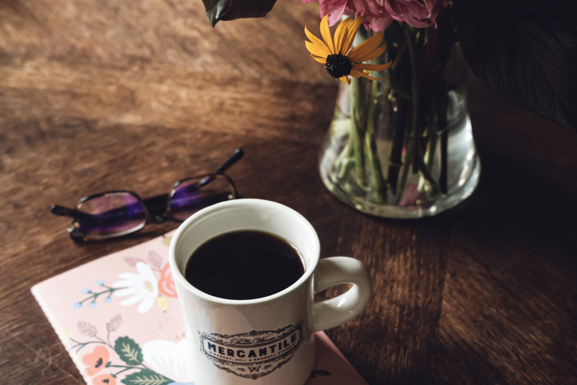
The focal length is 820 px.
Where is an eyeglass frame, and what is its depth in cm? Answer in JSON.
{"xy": [143, 202], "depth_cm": 62.8}
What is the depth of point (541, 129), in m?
0.694
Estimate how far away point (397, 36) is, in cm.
52.9
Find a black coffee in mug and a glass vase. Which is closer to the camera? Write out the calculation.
Black coffee in mug: at (244, 265), depth ≈ 50.6 cm
Glass vase: at (404, 131), depth ≈ 56.7 cm
Depths: 50.6 < 56.7
Closer: black coffee in mug
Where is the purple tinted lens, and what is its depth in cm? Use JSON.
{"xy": [111, 215], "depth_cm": 62.5}
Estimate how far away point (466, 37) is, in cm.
49.2
